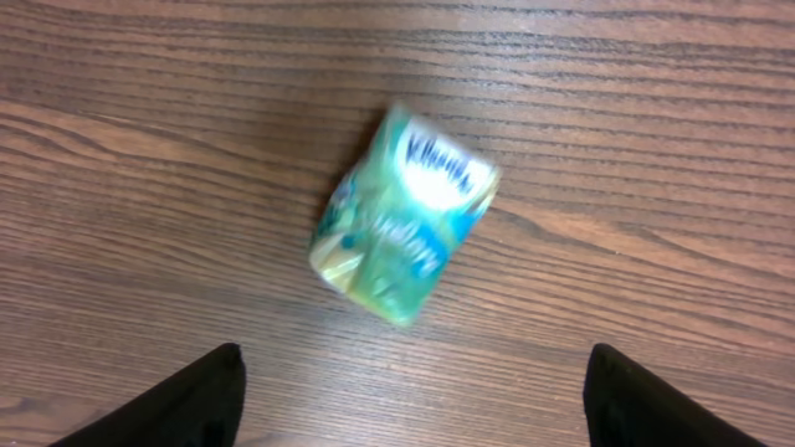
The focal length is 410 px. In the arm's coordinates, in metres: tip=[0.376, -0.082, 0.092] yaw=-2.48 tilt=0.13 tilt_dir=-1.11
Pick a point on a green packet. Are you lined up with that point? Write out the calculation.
Green packet: pixel (413, 198)
Spot straight below the gripper: (392, 257)
Error right in the picture ≈ 0.008 m
Error up in the picture ≈ 0.024 m
Picture right, in the arm's axes = (cos(yaw), sin(yaw)) = (cos(-2.48), sin(-2.48)) = (-0.789, -0.614)
Picture up, in the arm's axes = (-sin(yaw), cos(yaw)) = (0.614, -0.789)
Move = error right × picture right + error up × picture up = 0.008 × (-0.789, -0.614) + 0.024 × (0.614, -0.789) = (0.008, -0.024) m
Goal = tip + move = (0.376, -0.082) + (0.008, -0.024) = (0.384, -0.106) m
Length of the move = √(0.008² + (-0.024)²) = 0.025 m
Lined up (within 0.02 m)? 0.025 ≥ 0.02, so no
